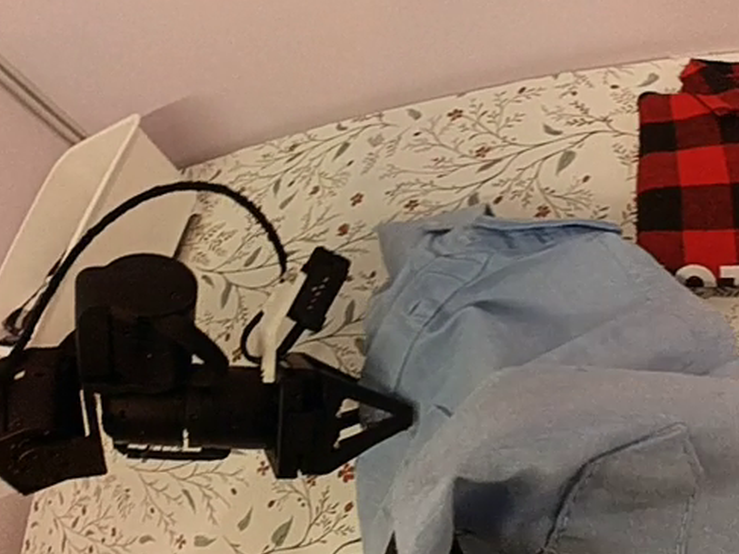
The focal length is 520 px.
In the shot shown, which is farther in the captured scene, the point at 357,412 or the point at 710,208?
the point at 357,412

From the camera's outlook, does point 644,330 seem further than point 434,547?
Yes

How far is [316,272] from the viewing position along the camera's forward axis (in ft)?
1.098

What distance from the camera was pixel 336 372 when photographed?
1.233 feet

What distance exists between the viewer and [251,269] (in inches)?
23.51

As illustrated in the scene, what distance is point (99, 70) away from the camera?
66.2cm

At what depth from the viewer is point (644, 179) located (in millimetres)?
356

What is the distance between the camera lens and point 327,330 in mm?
494

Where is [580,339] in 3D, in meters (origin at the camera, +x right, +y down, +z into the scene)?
(0.132, 0.039, 0.305)

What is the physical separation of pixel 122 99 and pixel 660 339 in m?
0.778

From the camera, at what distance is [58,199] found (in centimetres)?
73.8

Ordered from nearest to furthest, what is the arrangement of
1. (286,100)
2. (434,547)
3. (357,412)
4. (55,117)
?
(434,547), (357,412), (286,100), (55,117)

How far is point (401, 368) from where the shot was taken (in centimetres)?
36.7

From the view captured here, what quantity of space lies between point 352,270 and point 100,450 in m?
0.308

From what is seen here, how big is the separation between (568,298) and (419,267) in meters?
0.116

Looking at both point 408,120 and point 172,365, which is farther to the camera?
point 408,120

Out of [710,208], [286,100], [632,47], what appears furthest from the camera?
[286,100]

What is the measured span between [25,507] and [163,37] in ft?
2.371

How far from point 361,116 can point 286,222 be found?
0.588 ft

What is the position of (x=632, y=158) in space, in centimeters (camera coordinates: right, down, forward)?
(23.3, -10.7, 41.3)

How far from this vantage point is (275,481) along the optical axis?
438 millimetres

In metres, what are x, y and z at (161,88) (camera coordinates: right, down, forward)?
(-0.307, -0.271, 0.681)
